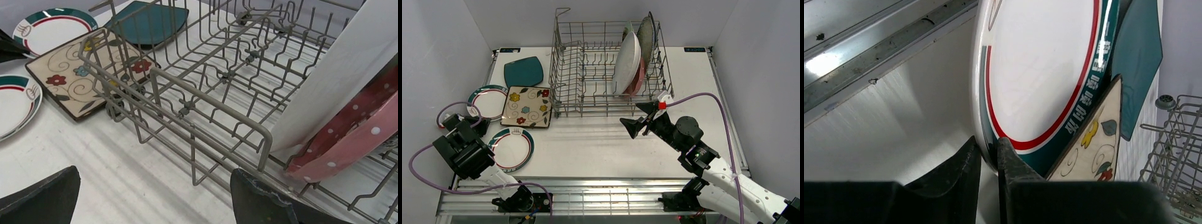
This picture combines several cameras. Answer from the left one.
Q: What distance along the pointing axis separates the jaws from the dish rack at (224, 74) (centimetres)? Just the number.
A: 35.5
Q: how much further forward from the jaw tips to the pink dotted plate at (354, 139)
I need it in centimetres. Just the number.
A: 7.9
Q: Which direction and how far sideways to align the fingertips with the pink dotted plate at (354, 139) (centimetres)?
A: right 17.3
